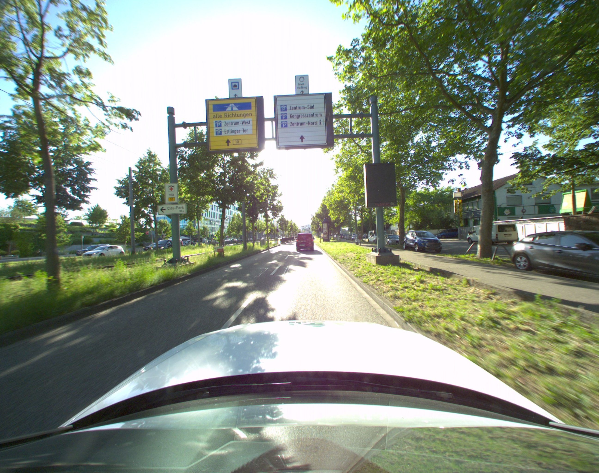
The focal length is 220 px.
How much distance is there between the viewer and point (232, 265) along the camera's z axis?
12.3m

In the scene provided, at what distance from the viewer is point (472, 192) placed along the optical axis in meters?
40.1

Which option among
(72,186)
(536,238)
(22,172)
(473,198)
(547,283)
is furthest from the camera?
(473,198)

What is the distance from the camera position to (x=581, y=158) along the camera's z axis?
15005mm

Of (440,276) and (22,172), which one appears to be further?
(22,172)

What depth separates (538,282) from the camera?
5.32m

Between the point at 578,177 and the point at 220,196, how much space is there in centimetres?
2575

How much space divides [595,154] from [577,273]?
42.0 ft

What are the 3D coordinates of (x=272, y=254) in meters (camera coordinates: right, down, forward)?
(-2.56, 1.59, 18.44)

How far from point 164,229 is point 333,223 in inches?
1401

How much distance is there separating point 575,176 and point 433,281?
2058 centimetres

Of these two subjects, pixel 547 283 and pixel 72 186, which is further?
pixel 72 186

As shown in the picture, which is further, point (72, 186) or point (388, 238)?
point (388, 238)

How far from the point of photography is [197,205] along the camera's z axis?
1351 inches

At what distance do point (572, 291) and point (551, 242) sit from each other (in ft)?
11.9

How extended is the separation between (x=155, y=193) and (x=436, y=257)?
98.3 feet

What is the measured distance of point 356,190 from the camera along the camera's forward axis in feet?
68.7

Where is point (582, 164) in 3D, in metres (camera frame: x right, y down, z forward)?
(18.32, -4.61, 14.75)

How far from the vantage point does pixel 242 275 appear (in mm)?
8893

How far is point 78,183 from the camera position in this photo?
1573cm

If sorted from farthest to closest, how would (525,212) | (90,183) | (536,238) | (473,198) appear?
(473,198), (525,212), (90,183), (536,238)

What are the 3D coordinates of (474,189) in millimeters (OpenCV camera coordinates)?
(31481, -8348, 41301)

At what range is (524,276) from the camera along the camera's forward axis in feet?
19.9
